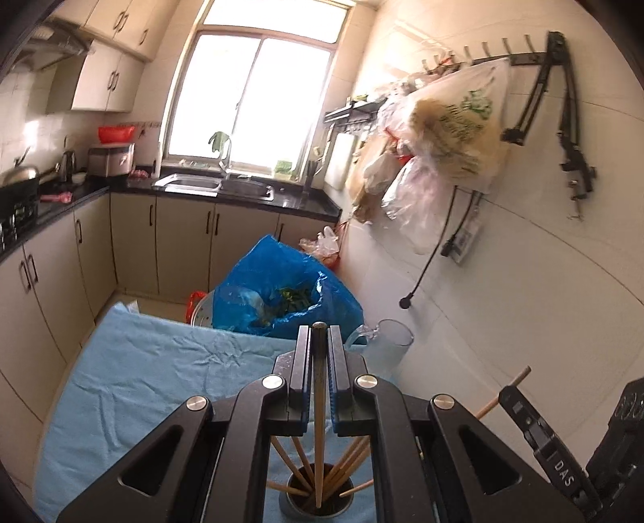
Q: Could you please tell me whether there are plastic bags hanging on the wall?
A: Yes, there are.
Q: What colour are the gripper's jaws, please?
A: Black
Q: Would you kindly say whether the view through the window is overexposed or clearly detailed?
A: Overexposed, nearly white
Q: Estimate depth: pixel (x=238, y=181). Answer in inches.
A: 54.8
